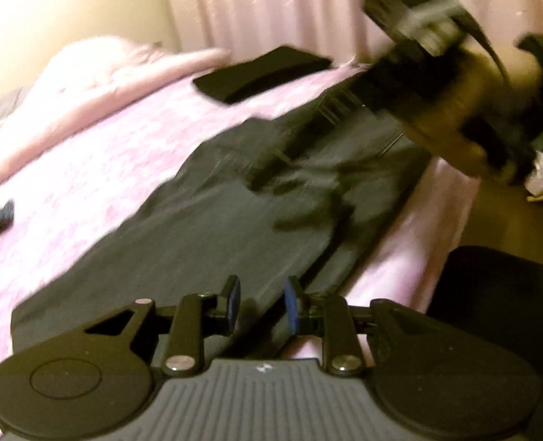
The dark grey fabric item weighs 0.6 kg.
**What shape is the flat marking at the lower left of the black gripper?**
Round, like an oval

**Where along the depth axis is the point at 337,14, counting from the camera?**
roughly 80.9 centimetres

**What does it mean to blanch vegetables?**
Boil briefly, then cool in ice water

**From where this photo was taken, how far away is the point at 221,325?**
roughly 9.9 centimetres

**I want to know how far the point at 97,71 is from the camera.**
roughly 80.4 centimetres

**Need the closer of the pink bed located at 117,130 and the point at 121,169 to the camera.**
the point at 121,169

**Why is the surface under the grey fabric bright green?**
It isn't green; it's pale pink

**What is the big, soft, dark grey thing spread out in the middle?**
A piece of clothing

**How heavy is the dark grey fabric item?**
The dark grey fabric item weighs 0.6 kg.

